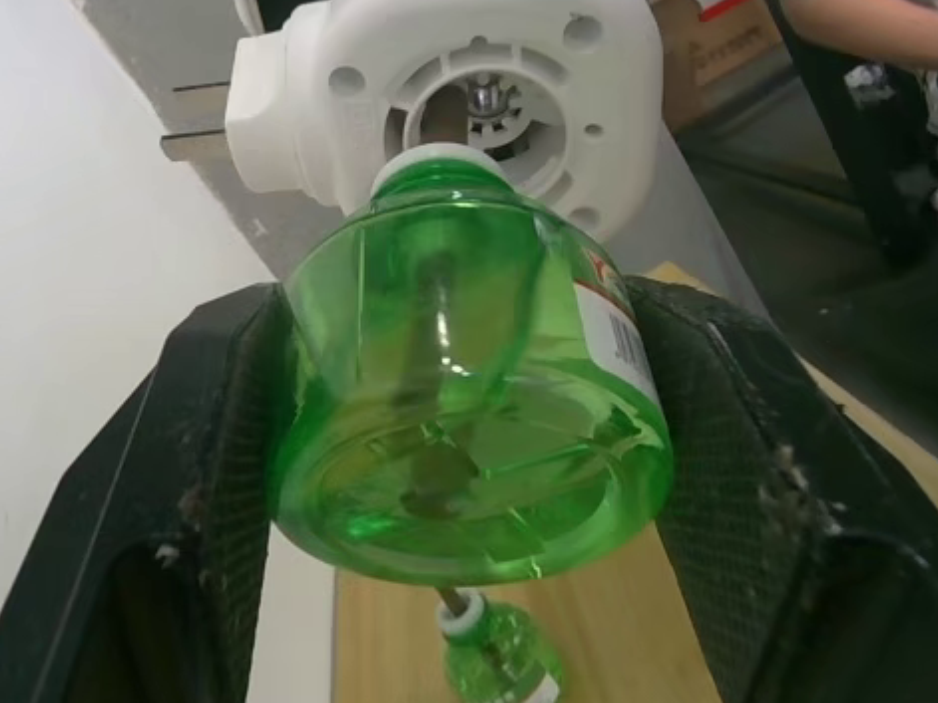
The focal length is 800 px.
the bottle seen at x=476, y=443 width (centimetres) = 3.7
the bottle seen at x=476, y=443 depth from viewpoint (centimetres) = 7.7
